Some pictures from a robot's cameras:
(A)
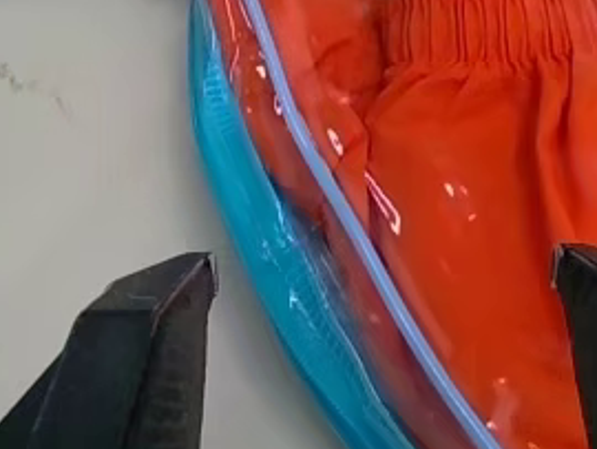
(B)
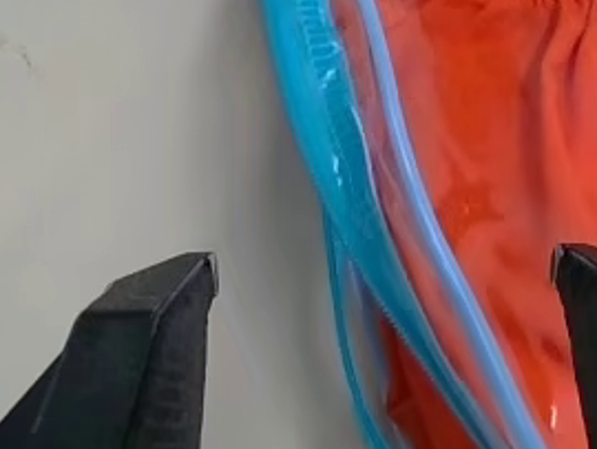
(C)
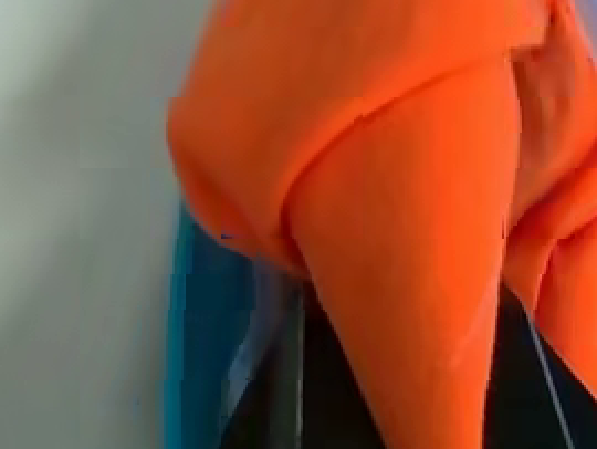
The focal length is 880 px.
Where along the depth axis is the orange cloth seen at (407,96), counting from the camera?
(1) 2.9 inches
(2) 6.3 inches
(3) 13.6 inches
1
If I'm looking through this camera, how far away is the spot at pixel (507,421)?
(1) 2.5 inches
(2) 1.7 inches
1
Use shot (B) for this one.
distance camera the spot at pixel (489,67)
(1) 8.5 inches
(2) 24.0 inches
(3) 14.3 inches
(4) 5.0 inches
1
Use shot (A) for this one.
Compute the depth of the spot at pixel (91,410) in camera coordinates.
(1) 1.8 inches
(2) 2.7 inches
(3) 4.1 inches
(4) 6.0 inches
2
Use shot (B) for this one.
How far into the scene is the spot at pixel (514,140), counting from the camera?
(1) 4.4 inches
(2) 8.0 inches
2
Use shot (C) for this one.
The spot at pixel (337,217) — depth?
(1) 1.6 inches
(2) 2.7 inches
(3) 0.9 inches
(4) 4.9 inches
2
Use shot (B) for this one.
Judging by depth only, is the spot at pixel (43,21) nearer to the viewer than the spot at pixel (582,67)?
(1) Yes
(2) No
2
